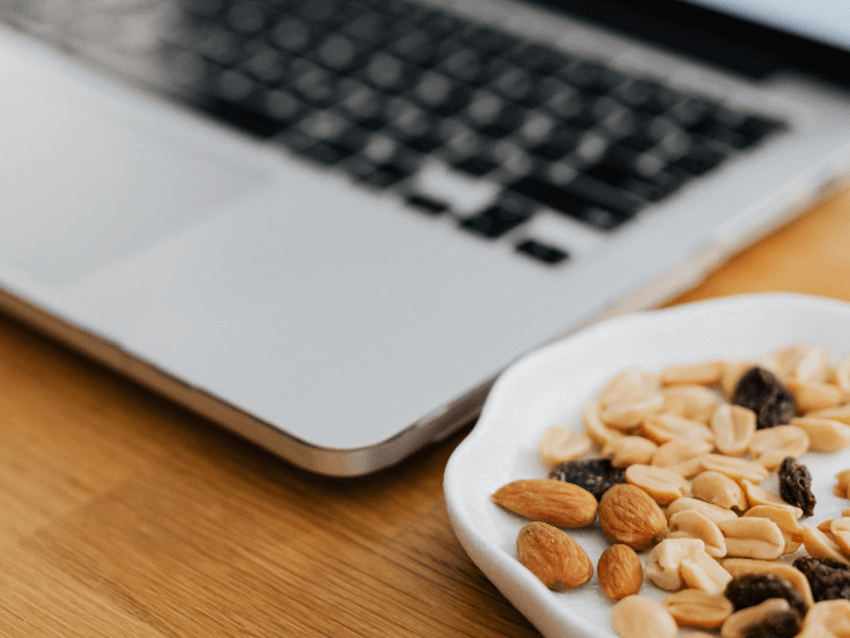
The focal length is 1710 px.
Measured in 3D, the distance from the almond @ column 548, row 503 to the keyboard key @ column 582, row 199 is 11 cm.
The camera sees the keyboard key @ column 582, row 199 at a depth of 43 cm.
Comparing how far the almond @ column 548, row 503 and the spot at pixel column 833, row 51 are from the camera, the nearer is the almond @ column 548, row 503.
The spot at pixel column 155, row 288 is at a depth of 42 cm.
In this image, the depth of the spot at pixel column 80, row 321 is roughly 41 cm.
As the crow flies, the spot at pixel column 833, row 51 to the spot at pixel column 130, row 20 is 22 cm.
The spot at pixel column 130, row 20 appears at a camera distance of 55 cm.
